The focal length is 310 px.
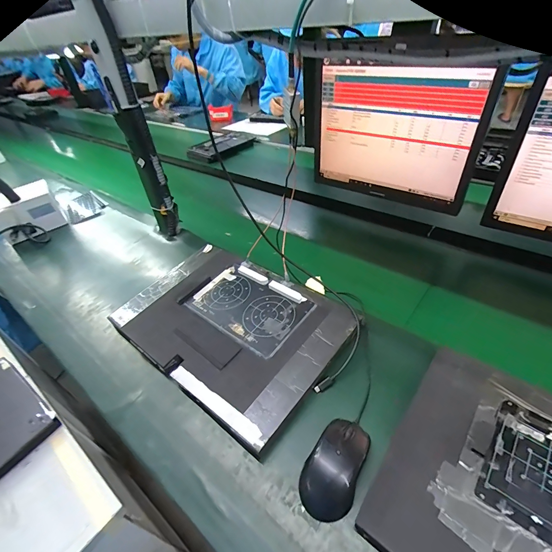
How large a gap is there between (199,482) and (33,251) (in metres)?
0.719

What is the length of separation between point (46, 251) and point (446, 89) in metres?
0.933

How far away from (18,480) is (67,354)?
211 mm

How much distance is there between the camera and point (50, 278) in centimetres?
71.0

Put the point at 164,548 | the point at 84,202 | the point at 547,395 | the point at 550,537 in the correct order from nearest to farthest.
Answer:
the point at 550,537, the point at 547,395, the point at 164,548, the point at 84,202

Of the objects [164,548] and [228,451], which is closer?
[228,451]

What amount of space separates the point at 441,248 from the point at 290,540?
0.633 m

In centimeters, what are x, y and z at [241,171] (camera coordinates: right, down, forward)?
(-14.1, -42.5, 125.8)

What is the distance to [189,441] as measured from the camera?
416mm

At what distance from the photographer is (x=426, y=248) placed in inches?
28.83

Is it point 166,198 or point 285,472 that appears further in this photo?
point 166,198

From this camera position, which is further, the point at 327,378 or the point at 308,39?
the point at 327,378

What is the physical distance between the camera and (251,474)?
1.262 ft

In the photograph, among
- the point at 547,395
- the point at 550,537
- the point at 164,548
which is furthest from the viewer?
the point at 164,548

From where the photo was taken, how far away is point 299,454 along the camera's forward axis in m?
0.396

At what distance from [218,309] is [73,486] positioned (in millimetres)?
364

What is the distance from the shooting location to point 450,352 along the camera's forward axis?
44.8cm

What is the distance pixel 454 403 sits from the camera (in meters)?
0.392

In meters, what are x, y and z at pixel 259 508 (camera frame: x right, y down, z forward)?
(-0.019, 0.269, 0.360)

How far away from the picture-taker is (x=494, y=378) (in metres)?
0.412

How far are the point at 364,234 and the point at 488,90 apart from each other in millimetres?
375

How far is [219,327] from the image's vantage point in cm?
51.7

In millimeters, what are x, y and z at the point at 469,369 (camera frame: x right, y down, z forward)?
(264, 128, 423)
